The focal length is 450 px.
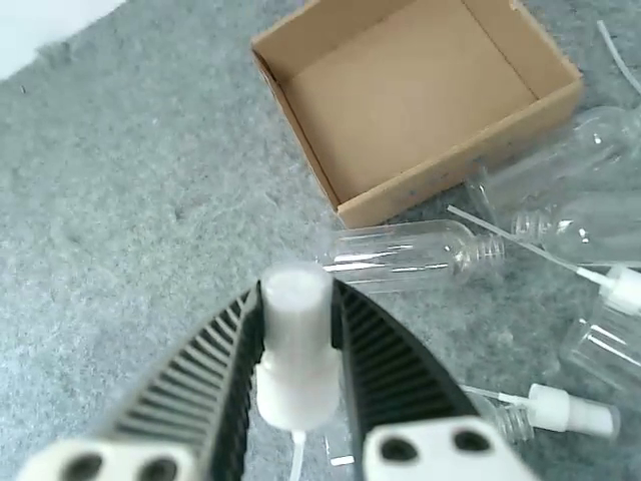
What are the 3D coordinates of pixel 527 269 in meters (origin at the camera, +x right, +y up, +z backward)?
(0.126, -0.014, -0.275)

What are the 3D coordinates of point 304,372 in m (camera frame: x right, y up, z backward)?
(-0.004, -0.038, -0.135)

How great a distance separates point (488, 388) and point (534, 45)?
0.22 meters

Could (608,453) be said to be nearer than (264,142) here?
Yes

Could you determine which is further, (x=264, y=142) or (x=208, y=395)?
(x=264, y=142)

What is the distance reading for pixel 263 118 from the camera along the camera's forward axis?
1.353 ft

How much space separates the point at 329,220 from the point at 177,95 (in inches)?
9.00

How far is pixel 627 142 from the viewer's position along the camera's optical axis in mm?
272

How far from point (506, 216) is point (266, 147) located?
0.21m

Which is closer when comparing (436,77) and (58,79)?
(436,77)

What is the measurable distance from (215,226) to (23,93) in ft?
1.10

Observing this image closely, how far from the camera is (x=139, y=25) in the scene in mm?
502

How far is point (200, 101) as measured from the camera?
0.45m

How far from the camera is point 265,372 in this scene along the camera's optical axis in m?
0.14

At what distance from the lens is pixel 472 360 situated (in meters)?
0.27

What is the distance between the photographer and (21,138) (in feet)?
1.70

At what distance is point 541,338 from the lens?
265mm
